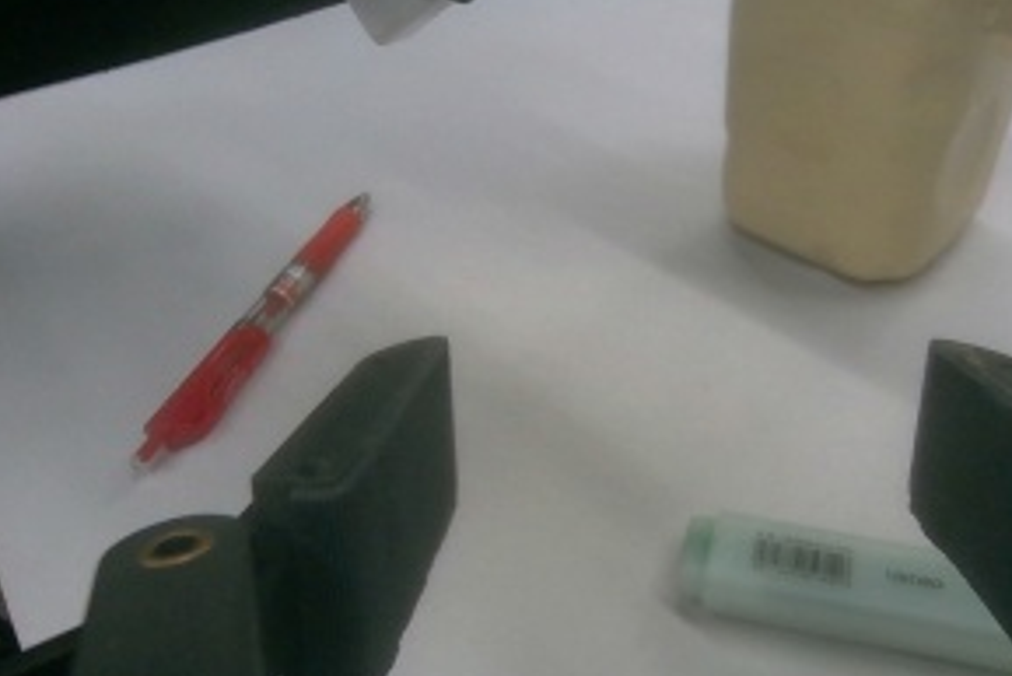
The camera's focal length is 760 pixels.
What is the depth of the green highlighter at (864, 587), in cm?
17.3
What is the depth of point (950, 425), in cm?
8.7
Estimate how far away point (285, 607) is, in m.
0.069
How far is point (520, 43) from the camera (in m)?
0.457
